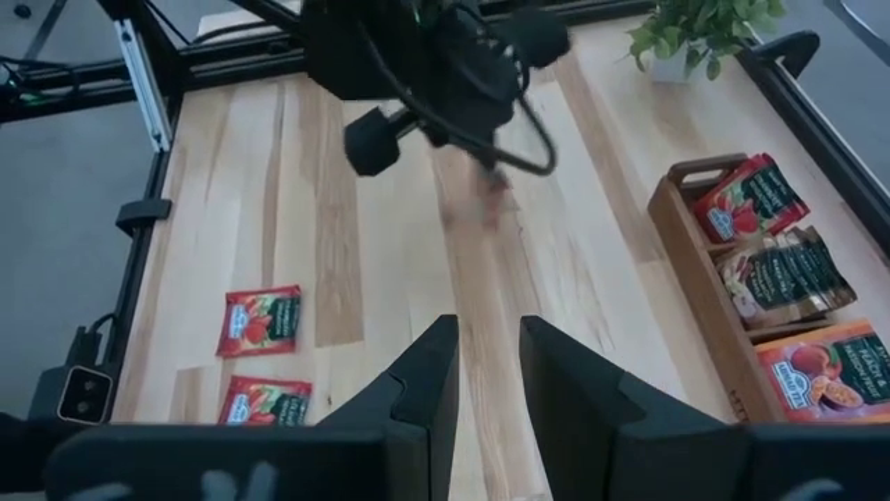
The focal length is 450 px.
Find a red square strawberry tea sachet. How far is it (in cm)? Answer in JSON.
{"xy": [753, 206], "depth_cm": 38.4}
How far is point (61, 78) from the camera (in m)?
0.624
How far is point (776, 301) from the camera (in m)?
0.339
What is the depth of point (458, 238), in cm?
46.2
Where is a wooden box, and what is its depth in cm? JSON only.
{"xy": [690, 180], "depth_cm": 45.2}
